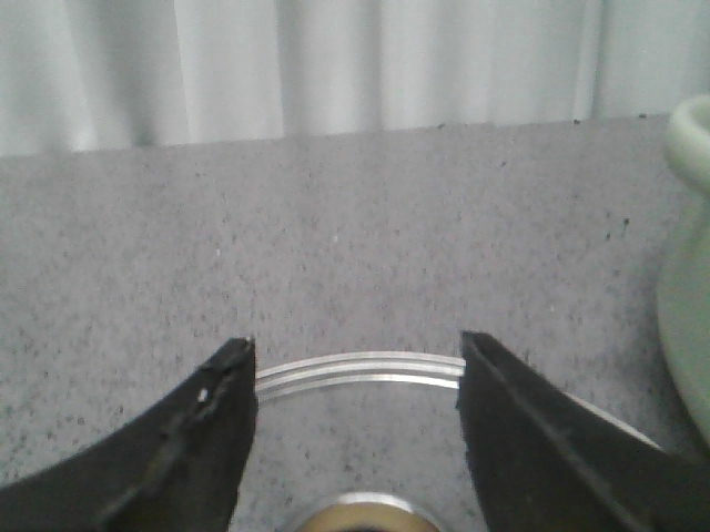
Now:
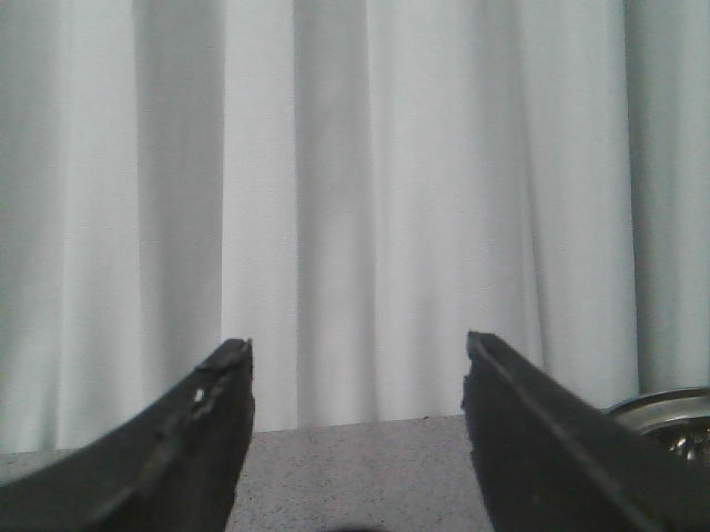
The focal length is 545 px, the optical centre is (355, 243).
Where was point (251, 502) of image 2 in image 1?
[226, 202]
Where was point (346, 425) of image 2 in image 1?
[344, 134]
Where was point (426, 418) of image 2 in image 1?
[442, 127]
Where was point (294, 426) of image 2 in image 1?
[280, 134]
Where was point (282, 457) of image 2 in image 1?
[266, 162]
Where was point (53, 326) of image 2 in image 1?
out of view
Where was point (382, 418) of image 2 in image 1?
[387, 127]
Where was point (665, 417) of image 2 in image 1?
out of view
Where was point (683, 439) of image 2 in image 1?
out of view
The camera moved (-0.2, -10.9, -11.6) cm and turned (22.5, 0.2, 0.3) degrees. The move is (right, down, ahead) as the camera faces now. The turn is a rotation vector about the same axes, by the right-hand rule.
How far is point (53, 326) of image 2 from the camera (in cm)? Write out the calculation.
Same point in image 1: out of view, so can't triangulate
Depth by eye ~ 63.8 cm
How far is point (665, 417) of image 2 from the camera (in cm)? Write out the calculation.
Same point in image 1: out of view, so can't triangulate
Depth by eye ~ 35.7 cm
